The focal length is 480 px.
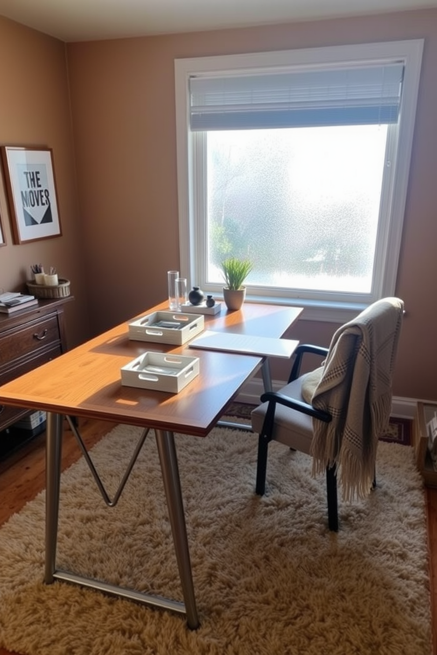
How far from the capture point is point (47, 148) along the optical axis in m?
2.96

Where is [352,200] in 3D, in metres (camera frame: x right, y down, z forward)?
(0.80, -0.76, 2.86)

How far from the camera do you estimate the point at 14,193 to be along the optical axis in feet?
8.87

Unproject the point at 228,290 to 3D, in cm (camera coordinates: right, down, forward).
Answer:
(6, -20, 259)

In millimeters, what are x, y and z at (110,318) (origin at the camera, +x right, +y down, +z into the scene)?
(-783, -62, 3480)

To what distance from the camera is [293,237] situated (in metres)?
3.02

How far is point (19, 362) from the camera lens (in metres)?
2.48

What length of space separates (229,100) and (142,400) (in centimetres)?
207

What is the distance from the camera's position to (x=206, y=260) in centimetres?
323

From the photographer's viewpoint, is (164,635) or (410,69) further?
(410,69)

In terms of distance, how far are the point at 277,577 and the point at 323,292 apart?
5.75 feet

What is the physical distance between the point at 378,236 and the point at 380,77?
84cm

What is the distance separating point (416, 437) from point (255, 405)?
1067mm

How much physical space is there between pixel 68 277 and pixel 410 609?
2.69 m

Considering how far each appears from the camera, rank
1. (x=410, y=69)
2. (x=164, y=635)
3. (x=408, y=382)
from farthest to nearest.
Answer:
(x=408, y=382), (x=410, y=69), (x=164, y=635)

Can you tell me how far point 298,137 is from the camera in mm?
2857

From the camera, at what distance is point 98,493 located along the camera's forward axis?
7.43ft

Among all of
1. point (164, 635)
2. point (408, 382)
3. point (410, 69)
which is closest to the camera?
point (164, 635)

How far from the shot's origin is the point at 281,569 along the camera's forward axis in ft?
6.04

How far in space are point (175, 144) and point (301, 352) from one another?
155 centimetres

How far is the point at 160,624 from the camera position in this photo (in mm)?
1618

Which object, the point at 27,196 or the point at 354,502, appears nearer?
the point at 354,502

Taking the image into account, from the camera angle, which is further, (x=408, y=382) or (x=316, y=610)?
(x=408, y=382)
